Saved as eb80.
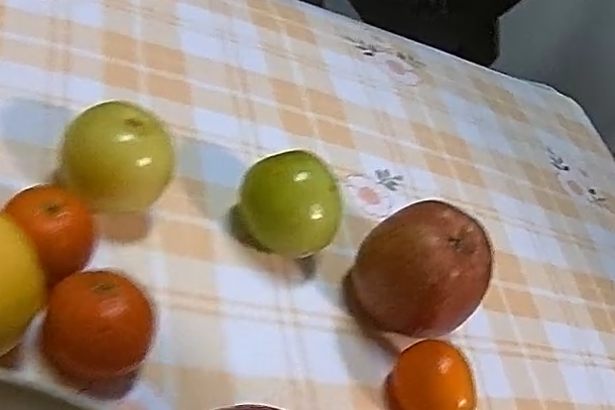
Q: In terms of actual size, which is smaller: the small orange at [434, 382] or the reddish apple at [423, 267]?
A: the small orange
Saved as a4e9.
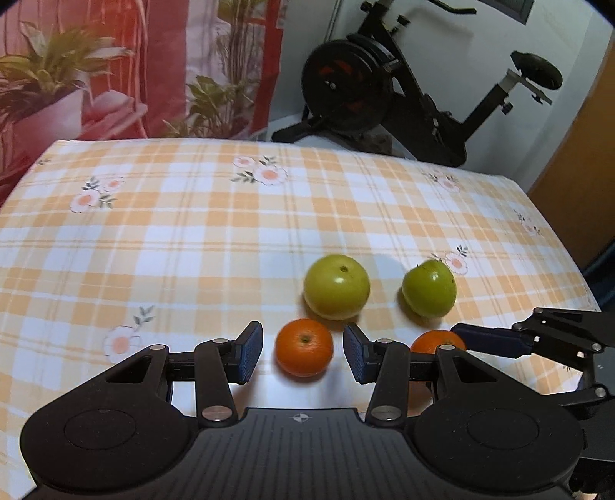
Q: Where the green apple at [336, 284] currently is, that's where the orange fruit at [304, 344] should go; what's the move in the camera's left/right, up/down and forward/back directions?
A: right by 2.2 centimetres; up by 3.5 centimetres; forward by 2.1 centimetres
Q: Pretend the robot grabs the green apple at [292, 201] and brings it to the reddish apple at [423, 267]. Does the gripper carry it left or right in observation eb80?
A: right
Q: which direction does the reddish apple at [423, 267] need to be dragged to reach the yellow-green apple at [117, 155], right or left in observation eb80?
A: left
